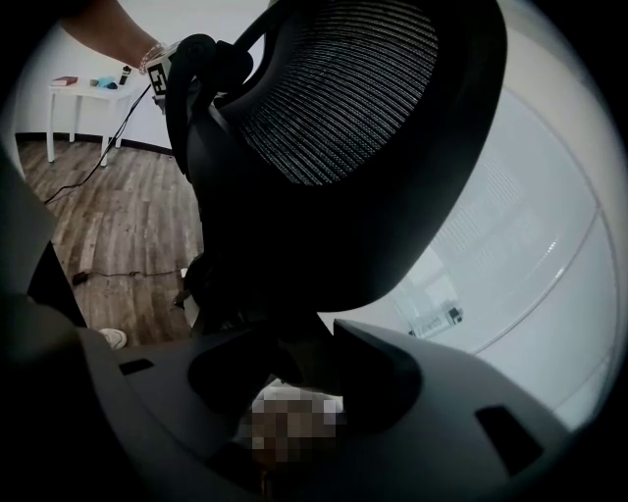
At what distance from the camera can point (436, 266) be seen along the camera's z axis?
0.554 meters

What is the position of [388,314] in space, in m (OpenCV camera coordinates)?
(0.382, 0.320, 0.656)

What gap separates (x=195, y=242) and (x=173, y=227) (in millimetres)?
246

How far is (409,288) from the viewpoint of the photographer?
2.031ft

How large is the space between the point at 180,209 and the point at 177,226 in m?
0.227

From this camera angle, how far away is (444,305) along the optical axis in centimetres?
52.3

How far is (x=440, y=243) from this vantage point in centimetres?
54.4

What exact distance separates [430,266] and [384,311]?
0.309 metres

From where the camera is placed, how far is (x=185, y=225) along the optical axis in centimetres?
109.9

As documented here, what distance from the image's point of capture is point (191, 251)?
1.032 m

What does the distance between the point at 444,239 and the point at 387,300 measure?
39.8cm

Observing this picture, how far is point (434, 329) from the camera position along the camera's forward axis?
1.726 feet

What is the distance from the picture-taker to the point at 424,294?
1.899 feet

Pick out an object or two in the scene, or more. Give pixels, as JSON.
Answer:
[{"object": "mesh backrest", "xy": [343, 88]}]

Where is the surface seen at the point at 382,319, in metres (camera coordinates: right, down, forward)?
(0.338, 0.330, 0.630)
